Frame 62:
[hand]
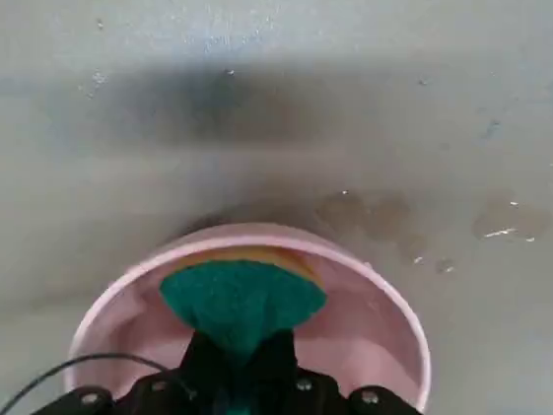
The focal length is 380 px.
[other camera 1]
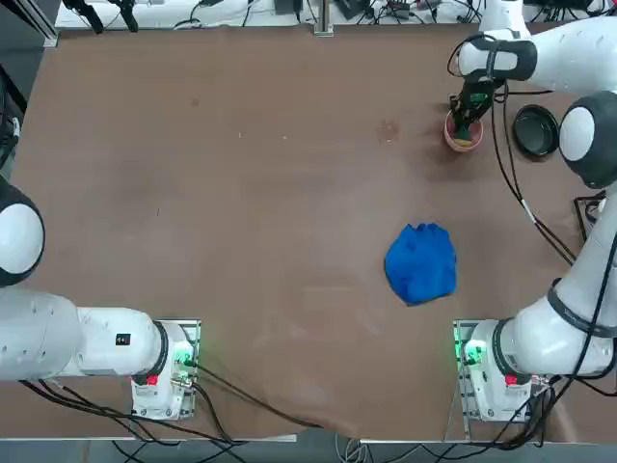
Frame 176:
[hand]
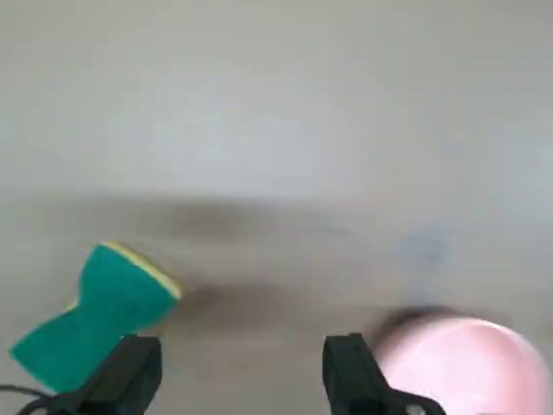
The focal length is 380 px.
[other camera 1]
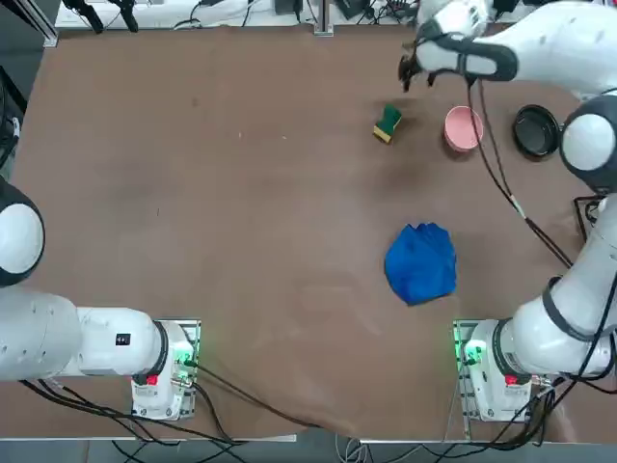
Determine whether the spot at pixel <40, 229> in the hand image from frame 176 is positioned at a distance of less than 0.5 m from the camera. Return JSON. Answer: {"answer": true}
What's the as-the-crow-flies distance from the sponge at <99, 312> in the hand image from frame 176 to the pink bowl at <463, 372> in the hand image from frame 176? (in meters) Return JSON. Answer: {"answer_m": 0.302}
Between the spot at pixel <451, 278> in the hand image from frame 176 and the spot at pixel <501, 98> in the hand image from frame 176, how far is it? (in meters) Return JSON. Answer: {"answer_m": 0.155}
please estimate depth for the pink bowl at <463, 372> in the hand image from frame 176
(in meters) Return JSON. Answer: {"answer_m": 0.322}
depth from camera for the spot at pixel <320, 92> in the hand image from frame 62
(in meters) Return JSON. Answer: {"answer_m": 0.158}
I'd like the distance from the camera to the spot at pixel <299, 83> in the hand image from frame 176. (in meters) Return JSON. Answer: {"answer_m": 0.294}
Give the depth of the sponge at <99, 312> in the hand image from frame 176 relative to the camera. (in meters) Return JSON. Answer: {"answer_m": 0.276}
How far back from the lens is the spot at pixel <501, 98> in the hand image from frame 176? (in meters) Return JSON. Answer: {"answer_m": 0.319}
